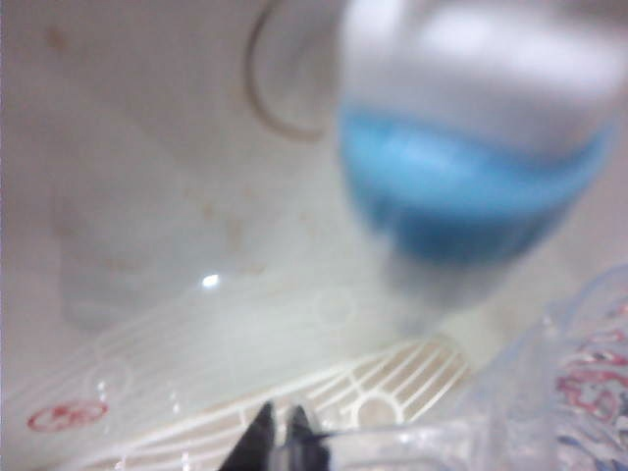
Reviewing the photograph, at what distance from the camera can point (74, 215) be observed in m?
0.091

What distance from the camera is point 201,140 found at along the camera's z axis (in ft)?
0.283

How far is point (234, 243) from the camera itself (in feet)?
0.379

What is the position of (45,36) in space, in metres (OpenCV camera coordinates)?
(-0.039, -0.028, 0.063)

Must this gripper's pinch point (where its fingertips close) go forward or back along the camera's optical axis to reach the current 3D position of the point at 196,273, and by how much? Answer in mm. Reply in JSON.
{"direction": "forward", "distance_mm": 25}

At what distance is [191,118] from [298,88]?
0.067 ft

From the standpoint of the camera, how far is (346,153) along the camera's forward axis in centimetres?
10.2

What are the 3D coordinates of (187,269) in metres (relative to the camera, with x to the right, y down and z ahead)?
(-0.035, 0.009, 0.117)

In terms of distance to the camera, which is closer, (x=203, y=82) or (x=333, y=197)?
(x=203, y=82)

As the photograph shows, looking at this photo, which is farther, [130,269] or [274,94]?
[130,269]

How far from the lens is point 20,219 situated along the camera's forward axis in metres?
0.087

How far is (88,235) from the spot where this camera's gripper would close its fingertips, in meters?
0.056

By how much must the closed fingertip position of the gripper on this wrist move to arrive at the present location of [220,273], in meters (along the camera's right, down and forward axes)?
(-0.019, -0.028, 0.028)

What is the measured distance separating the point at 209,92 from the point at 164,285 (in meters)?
0.060

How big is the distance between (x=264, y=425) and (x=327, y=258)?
0.190 ft

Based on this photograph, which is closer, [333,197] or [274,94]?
[274,94]

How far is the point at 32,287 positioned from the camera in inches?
4.05

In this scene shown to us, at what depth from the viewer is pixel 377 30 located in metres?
0.079

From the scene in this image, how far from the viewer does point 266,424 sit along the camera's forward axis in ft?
0.286

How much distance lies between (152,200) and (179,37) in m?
0.037

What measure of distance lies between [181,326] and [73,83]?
0.281 ft

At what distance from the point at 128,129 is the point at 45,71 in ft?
0.050

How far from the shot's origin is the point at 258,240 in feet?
0.387

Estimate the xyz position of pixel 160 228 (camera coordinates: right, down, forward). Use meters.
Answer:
(-0.037, -0.002, 0.102)
